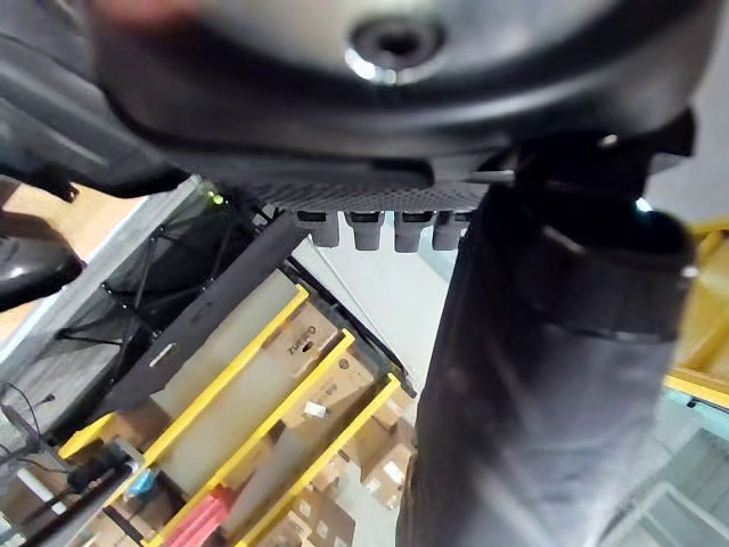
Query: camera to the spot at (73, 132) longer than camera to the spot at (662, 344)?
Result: Yes.
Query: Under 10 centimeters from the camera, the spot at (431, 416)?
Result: Yes.
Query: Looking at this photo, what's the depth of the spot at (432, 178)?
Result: Maybe 5.4 centimeters.
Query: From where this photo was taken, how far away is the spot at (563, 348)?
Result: Close to 4.5 centimeters.
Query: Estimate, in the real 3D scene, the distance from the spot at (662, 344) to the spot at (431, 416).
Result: Roughly 3.9 centimeters.
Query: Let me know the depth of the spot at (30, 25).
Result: The spot at (30, 25) sits about 22.5 centimeters away.
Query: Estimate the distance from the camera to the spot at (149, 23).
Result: Looks like 3.9 centimeters.
